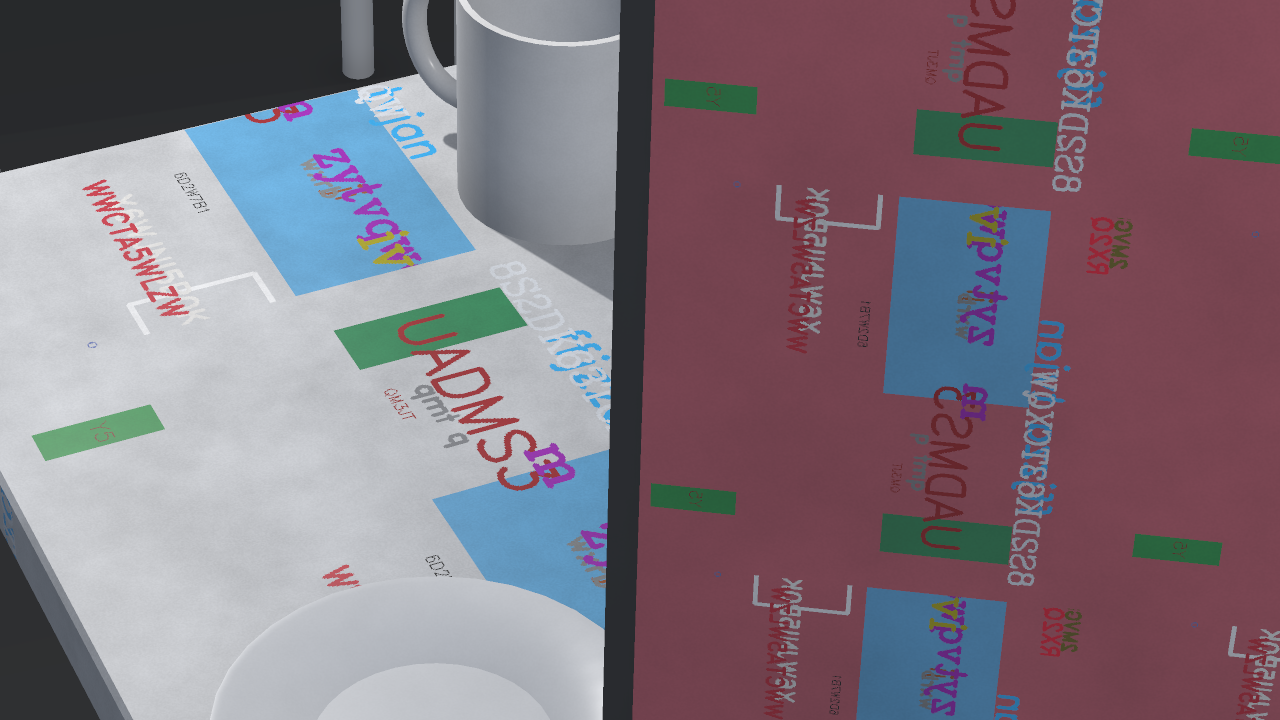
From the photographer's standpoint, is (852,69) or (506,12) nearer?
(852,69)

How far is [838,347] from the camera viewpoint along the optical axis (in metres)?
1.003

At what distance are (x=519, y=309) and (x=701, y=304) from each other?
43.4cm

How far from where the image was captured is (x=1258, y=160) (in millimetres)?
948

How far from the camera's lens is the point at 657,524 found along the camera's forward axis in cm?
104.9

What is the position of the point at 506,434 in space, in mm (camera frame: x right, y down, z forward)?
(-49, 28, 1367)

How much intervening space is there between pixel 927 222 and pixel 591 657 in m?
0.324

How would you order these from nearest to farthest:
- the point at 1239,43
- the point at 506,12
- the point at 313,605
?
the point at 1239,43 < the point at 313,605 < the point at 506,12

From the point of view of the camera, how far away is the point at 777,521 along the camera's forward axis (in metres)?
1.043

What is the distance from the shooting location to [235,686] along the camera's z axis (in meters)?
1.234

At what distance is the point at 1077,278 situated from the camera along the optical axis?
978 mm

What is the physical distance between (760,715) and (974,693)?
0.211 feet

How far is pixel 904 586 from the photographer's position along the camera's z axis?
1.051 m

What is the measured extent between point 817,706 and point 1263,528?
5.76 inches

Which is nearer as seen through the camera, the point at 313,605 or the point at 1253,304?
the point at 1253,304

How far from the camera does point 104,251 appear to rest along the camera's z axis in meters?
1.452

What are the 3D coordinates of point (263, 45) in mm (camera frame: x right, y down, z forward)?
(-336, -281, 3294)

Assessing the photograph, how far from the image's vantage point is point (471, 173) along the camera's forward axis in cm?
146.6

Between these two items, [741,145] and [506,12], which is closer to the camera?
[741,145]

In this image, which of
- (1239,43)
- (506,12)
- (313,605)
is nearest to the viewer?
(1239,43)

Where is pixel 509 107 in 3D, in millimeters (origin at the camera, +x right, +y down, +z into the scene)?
(-51, -98, 1430)

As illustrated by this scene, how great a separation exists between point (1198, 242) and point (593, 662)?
0.353m

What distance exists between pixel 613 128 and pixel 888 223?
469 millimetres
